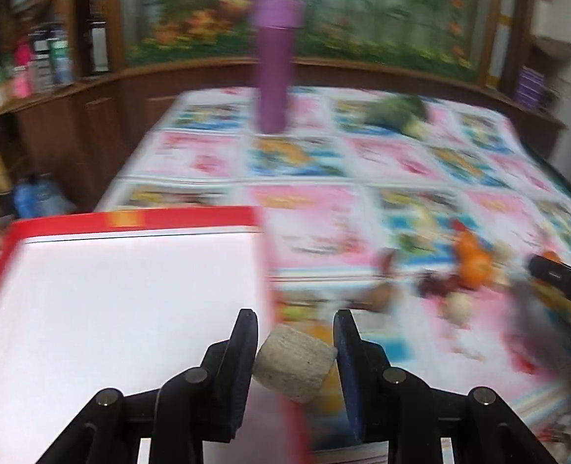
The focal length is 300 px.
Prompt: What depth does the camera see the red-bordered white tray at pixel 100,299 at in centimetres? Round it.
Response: 20

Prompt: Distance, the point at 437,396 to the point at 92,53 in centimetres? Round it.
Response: 171

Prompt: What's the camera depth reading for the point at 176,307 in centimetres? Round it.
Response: 21

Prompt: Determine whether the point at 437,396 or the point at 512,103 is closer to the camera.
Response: point at 437,396

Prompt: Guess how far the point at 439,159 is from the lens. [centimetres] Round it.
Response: 44

